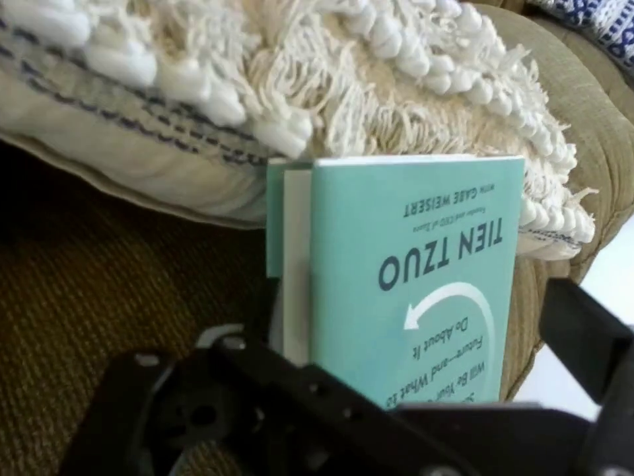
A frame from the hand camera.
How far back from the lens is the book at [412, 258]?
Approximately 19.7 cm.
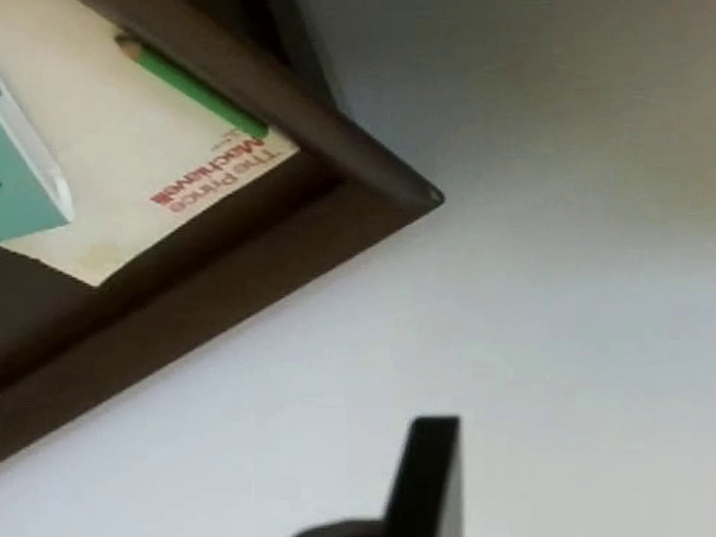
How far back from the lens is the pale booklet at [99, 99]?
Approximately 42.1 cm.
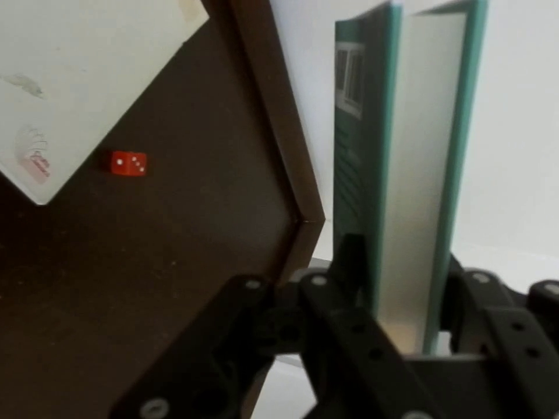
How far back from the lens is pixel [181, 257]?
Approximately 35.5 cm.
